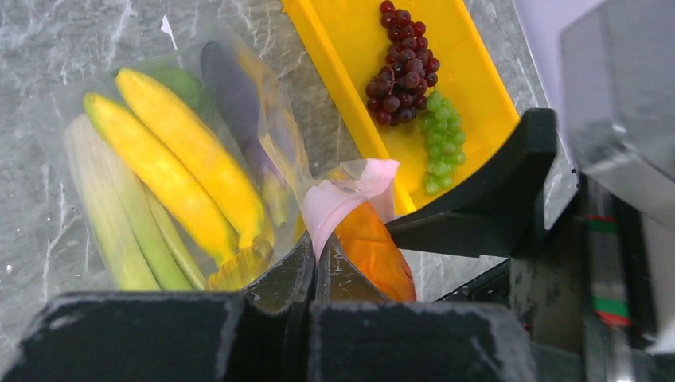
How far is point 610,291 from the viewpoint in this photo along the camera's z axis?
90mm

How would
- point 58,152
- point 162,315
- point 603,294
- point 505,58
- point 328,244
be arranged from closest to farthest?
point 162,315, point 603,294, point 328,244, point 58,152, point 505,58

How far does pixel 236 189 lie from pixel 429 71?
0.320m

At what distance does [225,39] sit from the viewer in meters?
0.399

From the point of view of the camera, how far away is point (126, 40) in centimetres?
36.0

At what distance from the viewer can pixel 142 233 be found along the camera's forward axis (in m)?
0.289

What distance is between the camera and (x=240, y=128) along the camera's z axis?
345 millimetres

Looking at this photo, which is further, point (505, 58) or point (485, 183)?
point (505, 58)

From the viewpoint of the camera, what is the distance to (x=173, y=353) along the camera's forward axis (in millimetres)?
31

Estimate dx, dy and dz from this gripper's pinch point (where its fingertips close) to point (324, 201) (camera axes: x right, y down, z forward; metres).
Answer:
(0.001, -0.014, -0.011)

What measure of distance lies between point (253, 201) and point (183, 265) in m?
0.082

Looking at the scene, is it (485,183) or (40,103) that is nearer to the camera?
(485,183)

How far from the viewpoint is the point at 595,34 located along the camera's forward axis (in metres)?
0.070

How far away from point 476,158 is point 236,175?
373 mm

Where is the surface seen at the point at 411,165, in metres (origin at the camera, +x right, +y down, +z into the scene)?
(0.105, -0.038, 0.479)

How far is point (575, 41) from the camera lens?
2.95 inches

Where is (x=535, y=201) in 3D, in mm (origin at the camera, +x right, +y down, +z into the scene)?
(81, 3, 139)

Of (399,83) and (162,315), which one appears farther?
(399,83)

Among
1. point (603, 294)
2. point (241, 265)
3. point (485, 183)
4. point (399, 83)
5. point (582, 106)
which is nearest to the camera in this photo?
point (582, 106)

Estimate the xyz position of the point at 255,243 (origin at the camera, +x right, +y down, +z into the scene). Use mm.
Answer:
(-66, 41, 277)

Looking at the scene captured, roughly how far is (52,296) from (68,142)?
0.460 feet

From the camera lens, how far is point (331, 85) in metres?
0.427

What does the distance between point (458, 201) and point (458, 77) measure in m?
0.435

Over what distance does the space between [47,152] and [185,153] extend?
6.06 inches

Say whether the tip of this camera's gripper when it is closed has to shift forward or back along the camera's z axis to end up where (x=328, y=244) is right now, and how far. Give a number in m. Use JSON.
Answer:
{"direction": "back", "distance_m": 0.031}

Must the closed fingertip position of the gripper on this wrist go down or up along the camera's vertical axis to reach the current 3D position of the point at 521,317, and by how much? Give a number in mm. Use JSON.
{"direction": "down", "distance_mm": 37}

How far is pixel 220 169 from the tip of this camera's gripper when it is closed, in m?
0.163
